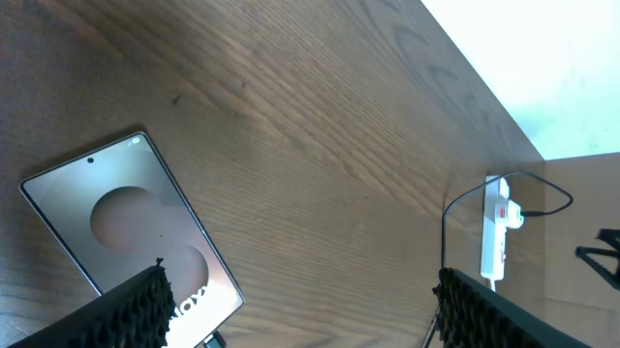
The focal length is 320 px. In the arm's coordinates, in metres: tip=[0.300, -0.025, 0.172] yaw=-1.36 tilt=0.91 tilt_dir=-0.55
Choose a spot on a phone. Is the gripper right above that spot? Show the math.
Phone: at (108, 201)
Spot straight below the gripper: (149, 246)
Error right in the picture ≈ -0.028 m
Error up in the picture ≈ 0.031 m
Picture right, in the arm's axes = (cos(yaw), sin(yaw)) = (cos(-1.36), sin(-1.36)) = (0.209, -0.978)
Picture up, in the arm's axes = (-sin(yaw), cos(yaw)) = (0.978, 0.209)
Move = error right × picture right + error up × picture up = -0.028 × (0.209, -0.978) + 0.031 × (0.978, 0.209) = (0.024, 0.034) m
Goal = tip + move = (0.300, -0.025) + (0.024, 0.034) = (0.324, 0.009) m
Distance to move = √(0.024² + 0.034²) = 0.042 m
Lined up (within 0.02 m)? 0.042 ≥ 0.02, so no
